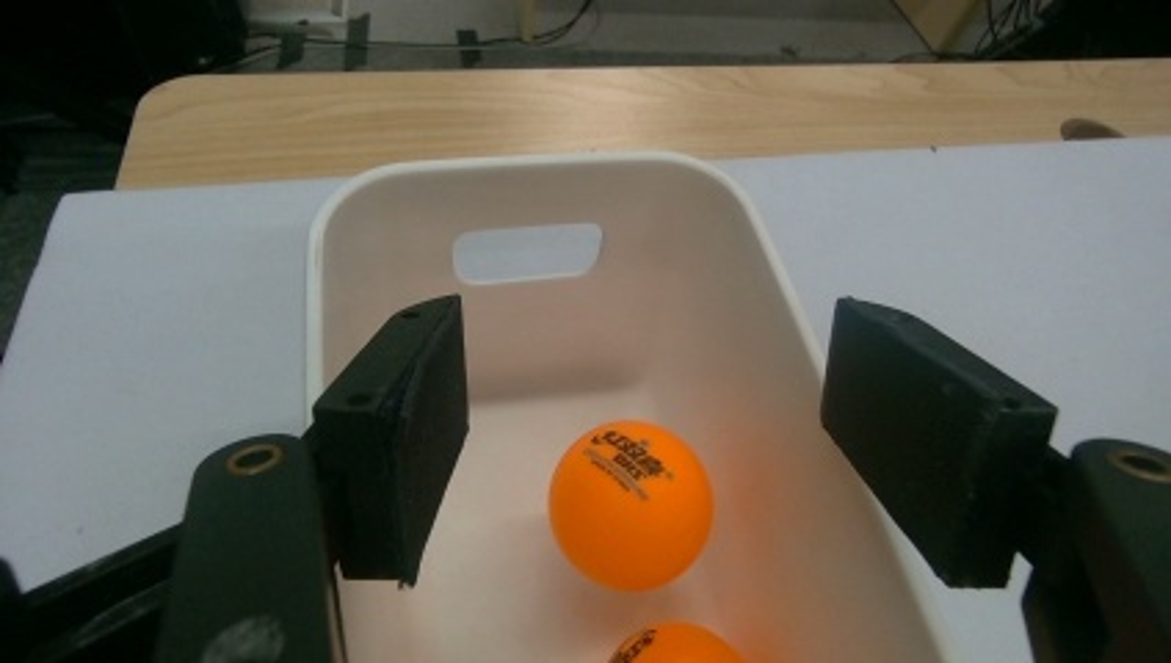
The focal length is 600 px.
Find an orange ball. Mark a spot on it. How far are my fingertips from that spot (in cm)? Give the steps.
Where the fingertips would meet: at (639, 342), depth: about 11.2 cm
Orange ball: at (628, 490), depth: about 14.1 cm
Forward = object depth - fingertip depth = 14.1 - 11.2 = 2.9 cm
Right of the fingertips: about 0.0 cm
Down from the fingertips: about 3.5 cm
Distance = sqrt(forward^2 + right^2 + down^2) = sqrt(2.9^2 + 0.0^2 + 3.5^2) = 4.5 cm
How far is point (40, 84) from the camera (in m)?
1.137
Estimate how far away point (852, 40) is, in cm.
164.4
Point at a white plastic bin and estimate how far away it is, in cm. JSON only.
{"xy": [653, 332], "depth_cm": 19.5}
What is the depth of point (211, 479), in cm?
6.4
